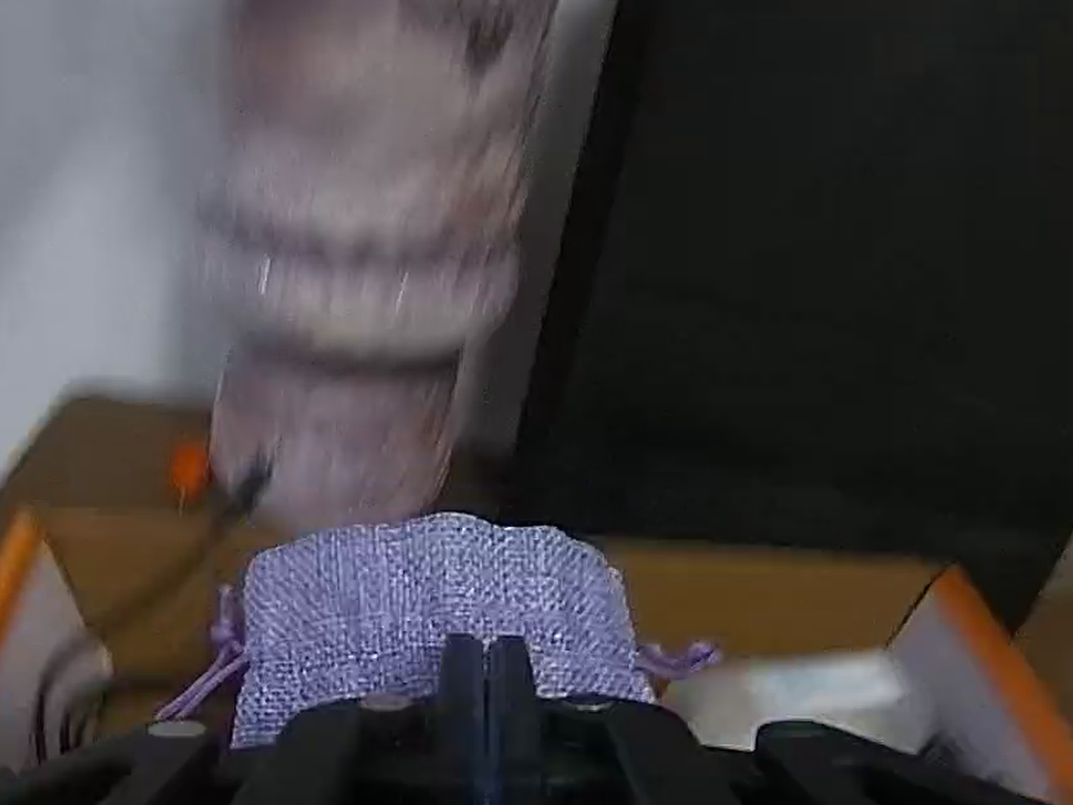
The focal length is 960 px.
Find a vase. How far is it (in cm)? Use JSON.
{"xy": [362, 208], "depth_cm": 31.3}
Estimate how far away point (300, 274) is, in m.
0.33
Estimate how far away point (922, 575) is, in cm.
32.8
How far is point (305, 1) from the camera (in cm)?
28.2
